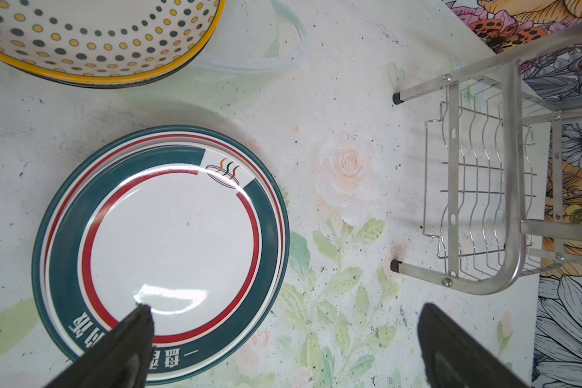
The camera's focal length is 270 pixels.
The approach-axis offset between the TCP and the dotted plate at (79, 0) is 17.8 cm.
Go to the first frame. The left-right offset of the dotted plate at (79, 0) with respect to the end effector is 15.6 cm left.
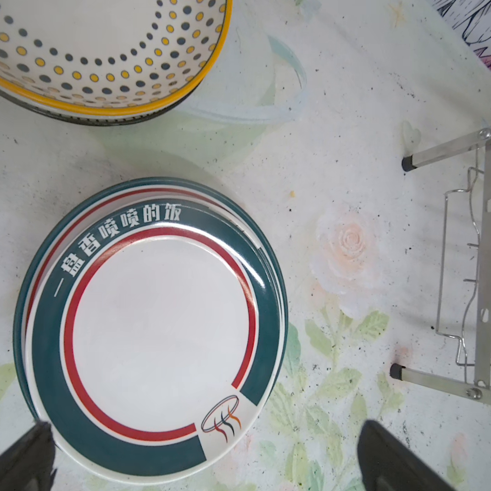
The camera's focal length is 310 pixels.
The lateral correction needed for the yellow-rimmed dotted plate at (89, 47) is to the left.
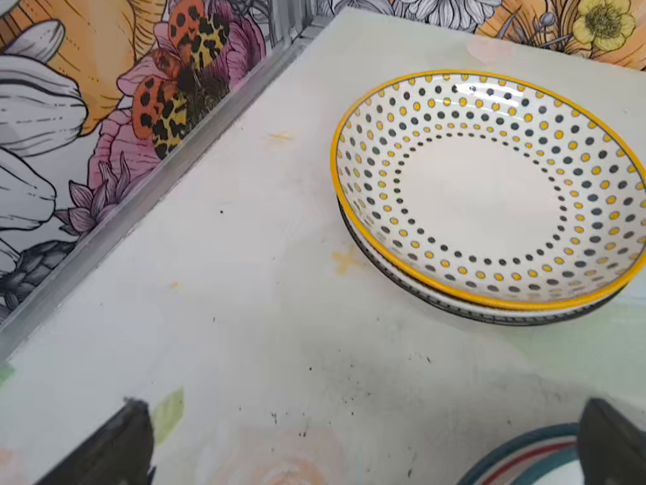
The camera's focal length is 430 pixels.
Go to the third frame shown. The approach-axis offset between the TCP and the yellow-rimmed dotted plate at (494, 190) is 20.6 cm.
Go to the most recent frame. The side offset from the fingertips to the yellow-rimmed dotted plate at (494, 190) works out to 9.2 cm right.
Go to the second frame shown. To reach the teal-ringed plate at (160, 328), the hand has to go left.
